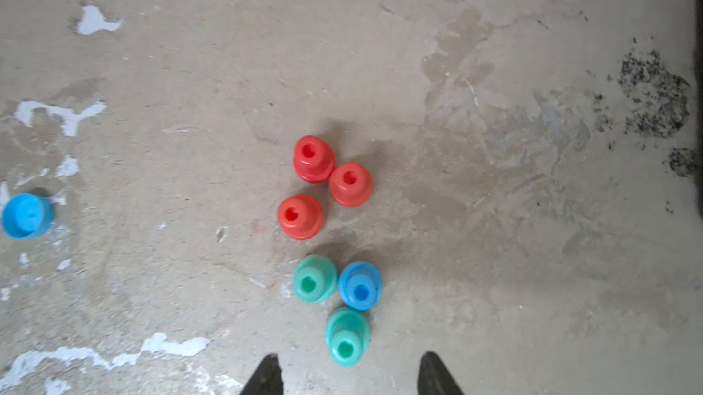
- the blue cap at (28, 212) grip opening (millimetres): 30
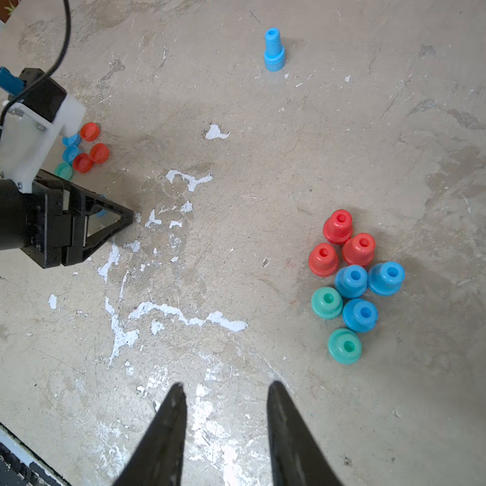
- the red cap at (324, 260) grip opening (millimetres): 26
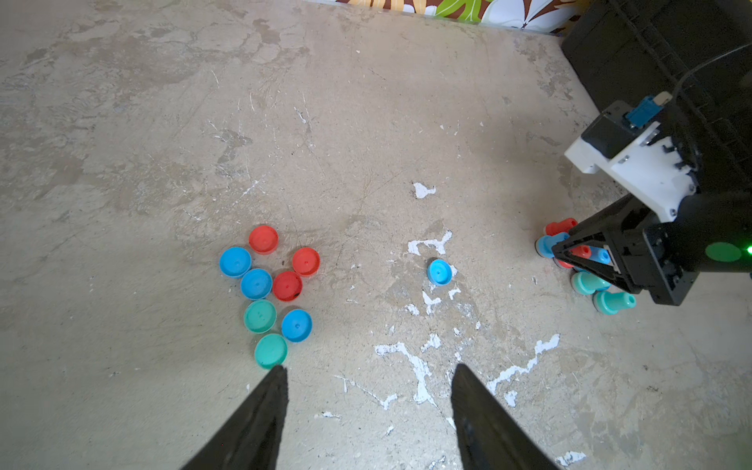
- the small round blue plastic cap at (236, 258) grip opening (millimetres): 26
